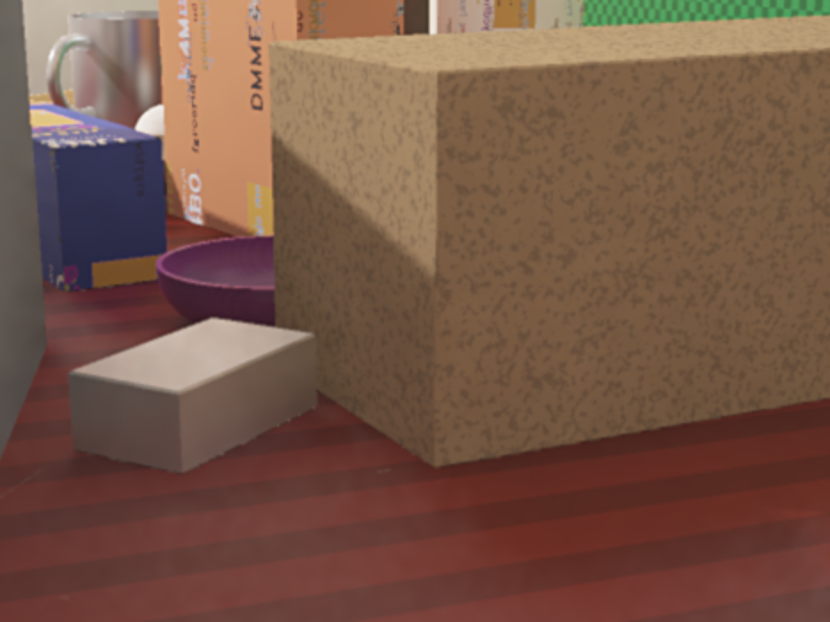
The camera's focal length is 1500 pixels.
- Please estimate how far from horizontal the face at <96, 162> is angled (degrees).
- 90°
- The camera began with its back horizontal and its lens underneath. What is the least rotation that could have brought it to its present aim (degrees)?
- 76°
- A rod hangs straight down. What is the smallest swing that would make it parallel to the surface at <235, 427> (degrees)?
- 0°
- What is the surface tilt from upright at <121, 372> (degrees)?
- 88°
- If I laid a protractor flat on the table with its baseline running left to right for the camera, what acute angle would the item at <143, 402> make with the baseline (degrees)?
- 61°
